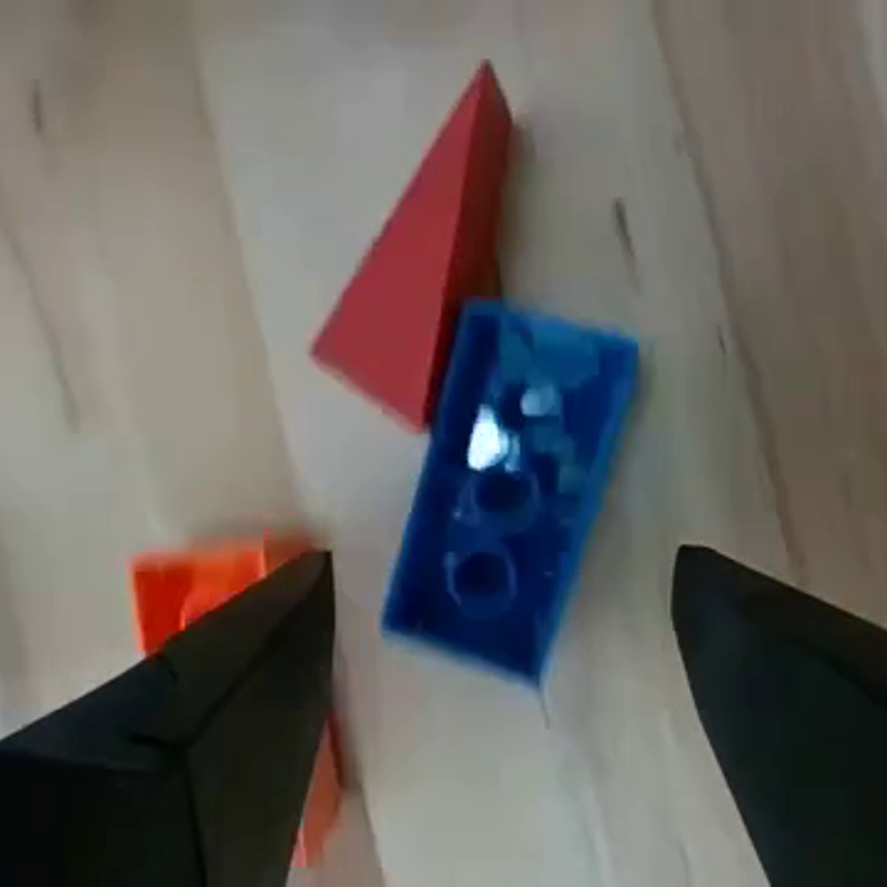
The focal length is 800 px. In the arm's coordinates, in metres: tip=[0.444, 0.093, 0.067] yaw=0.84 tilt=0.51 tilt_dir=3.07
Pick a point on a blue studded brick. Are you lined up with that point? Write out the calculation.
Blue studded brick: at (511, 494)
Spot straight below the gripper: (549, 566)
Gap right in the picture ≈ -0.007 m
Gap up in the picture ≈ 0.012 m
Picture right, in the arm's axes = (cos(yaw), sin(yaw)) = (cos(0.84), sin(0.84)) = (0.667, 0.745)
Picture up, in the arm's axes = (-sin(yaw), cos(yaw)) = (-0.745, 0.667)
Move = gap right · picture right + gap up · picture up = -0.007 · (0.667, 0.745) + 0.012 · (-0.745, 0.667) = (-0.014, 0.003) m
New position = tip + move = (0.444, 0.093) + (-0.014, 0.003) = (0.430, 0.096) m
Distance to move = √((-0.014)² + 0.003²) = 0.014 m
Lined up (within 0.02 m)? 0.014 < 0.02, so yes
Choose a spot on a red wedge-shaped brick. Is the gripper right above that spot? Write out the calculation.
Red wedge-shaped brick: at (427, 267)
Spot straight below the gripper: (549, 566)
Gap right in the picture ≈ -0.018 m
Gap up in the picture ≈ 0.052 m
Picture right, in the arm's axes = (cos(yaw), sin(yaw)) = (cos(0.84), sin(0.84)) = (0.667, 0.745)
Picture up, in the arm's axes = (-sin(yaw), cos(yaw)) = (-0.745, 0.667)
Move = gap right · picture right + gap up · picture up = -0.018 · (0.667, 0.745) + 0.052 · (-0.745, 0.667) = (-0.051, 0.021) m
New position = tip + move = (0.444, 0.093) + (-0.051, 0.021) = (0.393, 0.114) m
Distance to move = √((-0.051)² + 0.021²) = 0.055 m
Lined up (within 0.02 m)? 0.055 ≥ 0.02, so no
